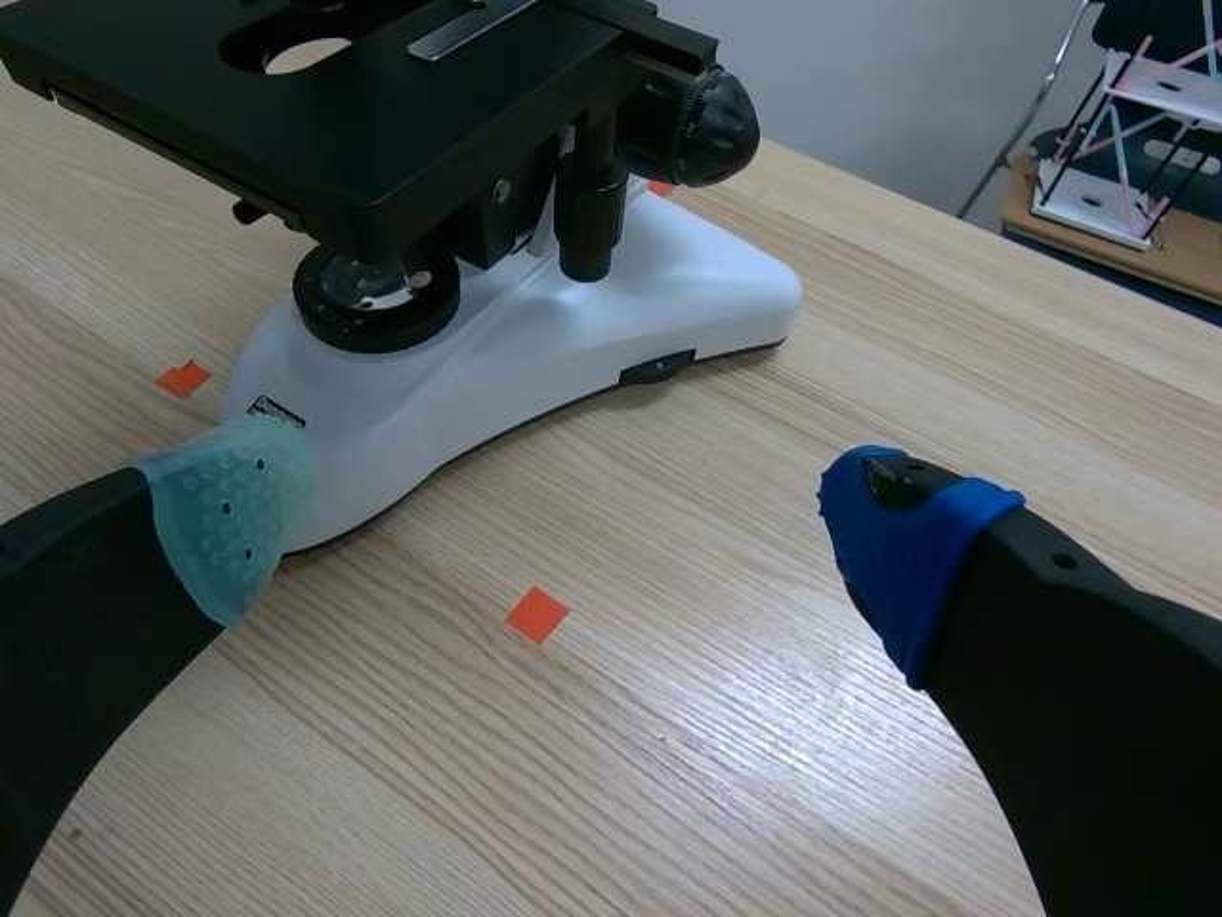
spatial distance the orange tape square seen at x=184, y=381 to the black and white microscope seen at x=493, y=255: 18.5 centimeters
